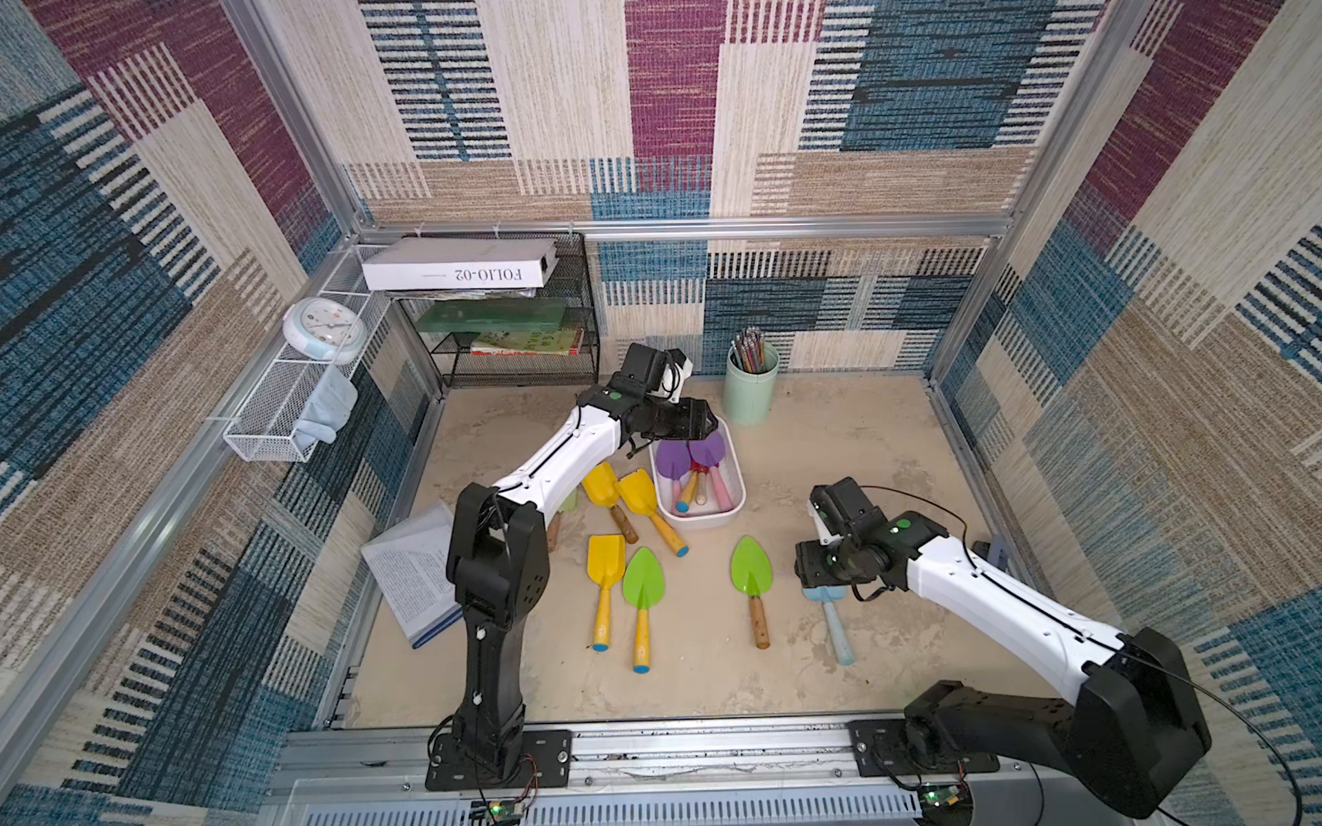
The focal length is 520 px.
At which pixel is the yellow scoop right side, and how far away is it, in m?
(683, 506), 0.957 m
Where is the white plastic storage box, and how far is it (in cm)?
(736, 489), 100.5 cm
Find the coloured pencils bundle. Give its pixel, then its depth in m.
(748, 345), 1.047 m
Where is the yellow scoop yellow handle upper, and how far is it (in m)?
(638, 492), 1.028 m
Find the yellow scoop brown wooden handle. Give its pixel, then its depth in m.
(600, 483), 1.040 m
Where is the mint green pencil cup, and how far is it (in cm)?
(748, 394), 108.0 cm
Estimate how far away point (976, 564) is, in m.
0.54
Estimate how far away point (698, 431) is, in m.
0.82
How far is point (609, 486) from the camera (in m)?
1.03
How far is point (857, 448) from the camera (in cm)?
111.8
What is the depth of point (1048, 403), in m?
0.91
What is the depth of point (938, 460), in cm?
108.8
